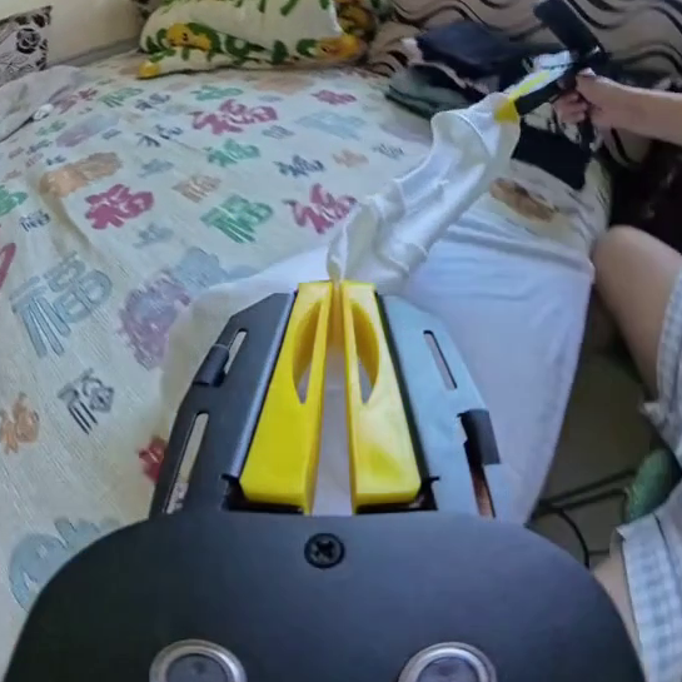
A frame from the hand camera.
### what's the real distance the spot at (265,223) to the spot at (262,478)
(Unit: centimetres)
Estimated: 55.4 centimetres.

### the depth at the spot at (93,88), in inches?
It's about 37.0 inches away.

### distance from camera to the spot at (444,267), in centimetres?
It's about 54.2 centimetres away.

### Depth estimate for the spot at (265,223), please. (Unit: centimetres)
Close to 56.2 centimetres.

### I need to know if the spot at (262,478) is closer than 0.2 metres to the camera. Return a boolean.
true

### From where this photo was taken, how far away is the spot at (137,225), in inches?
Approximately 21.1 inches.

